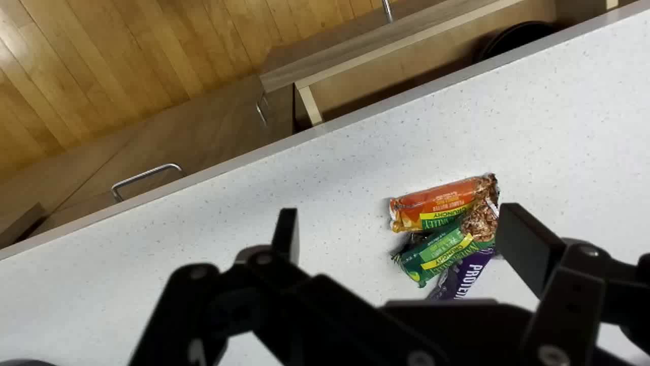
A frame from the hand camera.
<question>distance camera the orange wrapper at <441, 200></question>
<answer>40.6 centimetres</answer>
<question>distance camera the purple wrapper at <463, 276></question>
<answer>44.4 centimetres</answer>
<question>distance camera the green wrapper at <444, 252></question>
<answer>40.5 centimetres</answer>
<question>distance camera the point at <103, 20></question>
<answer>107.3 centimetres</answer>
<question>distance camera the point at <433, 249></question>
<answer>40.8 centimetres</answer>
